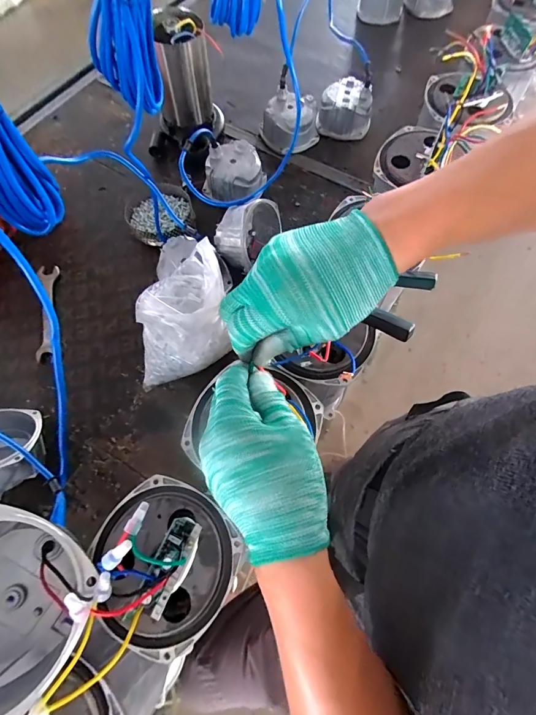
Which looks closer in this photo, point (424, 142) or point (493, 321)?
point (424, 142)

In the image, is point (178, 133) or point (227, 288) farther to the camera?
point (178, 133)

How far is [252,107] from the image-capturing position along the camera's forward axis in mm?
928

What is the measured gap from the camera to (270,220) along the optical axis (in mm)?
695

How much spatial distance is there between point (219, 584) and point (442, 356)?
1508 mm

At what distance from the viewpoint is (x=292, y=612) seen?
212mm

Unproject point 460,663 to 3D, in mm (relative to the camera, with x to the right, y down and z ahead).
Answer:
(106, 169, 191)

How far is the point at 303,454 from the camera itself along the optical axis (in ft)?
0.780

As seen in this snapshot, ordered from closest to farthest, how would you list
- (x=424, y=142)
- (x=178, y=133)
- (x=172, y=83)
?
1. (x=424, y=142)
2. (x=172, y=83)
3. (x=178, y=133)

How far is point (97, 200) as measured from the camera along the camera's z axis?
79.7cm

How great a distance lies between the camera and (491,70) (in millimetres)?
508

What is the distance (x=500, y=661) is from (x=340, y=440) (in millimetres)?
1218

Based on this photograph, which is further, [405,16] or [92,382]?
[405,16]

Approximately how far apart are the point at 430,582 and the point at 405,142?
0.561 meters

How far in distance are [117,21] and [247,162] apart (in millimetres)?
379

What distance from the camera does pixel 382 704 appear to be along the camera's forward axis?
221 millimetres

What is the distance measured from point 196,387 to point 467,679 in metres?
0.504

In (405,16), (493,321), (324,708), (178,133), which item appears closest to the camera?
(324,708)

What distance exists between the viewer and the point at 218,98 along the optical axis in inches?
37.12

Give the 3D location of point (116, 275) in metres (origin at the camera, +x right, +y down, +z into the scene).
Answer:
(-0.318, -0.173, 0.724)

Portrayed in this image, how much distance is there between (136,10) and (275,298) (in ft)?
1.243

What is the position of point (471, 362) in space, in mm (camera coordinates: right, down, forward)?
(920, 21, 1560)

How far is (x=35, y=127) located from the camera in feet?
2.896
